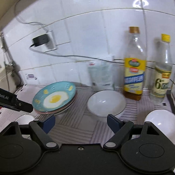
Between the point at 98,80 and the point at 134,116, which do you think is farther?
the point at 98,80

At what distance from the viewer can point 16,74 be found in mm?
626

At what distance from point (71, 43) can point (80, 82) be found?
0.206 m

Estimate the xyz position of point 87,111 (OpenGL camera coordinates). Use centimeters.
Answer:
(0.3, -8.9, -36.0)

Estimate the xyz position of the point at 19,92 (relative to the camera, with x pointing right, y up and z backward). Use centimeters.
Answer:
(-48.1, -2.9, -58.0)

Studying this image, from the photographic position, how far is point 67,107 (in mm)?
346

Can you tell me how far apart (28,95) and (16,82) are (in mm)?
267

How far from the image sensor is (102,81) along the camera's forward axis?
402 mm

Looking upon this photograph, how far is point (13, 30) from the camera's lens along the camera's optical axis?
0.410 metres

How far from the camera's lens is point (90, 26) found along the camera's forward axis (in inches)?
13.07

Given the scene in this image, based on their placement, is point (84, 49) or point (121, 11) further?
point (84, 49)

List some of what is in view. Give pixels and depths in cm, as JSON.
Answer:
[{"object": "white bag", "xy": [101, 76], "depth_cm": 39.7}, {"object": "white bowl", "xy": [106, 103], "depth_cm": 34.5}, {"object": "wall socket", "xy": [51, 44], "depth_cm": 42.3}, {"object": "teal fried-egg plate", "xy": [55, 97], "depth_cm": 42.3}, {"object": "rice cooker", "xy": [0, 79], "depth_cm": 46.8}]

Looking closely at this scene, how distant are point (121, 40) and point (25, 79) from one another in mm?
687

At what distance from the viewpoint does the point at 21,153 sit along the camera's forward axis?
3.7 cm

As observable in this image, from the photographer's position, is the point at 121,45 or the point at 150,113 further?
the point at 121,45

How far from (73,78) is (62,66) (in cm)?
8.7

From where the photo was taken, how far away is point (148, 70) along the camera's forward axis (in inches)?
13.87

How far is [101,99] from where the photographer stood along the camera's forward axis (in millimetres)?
347
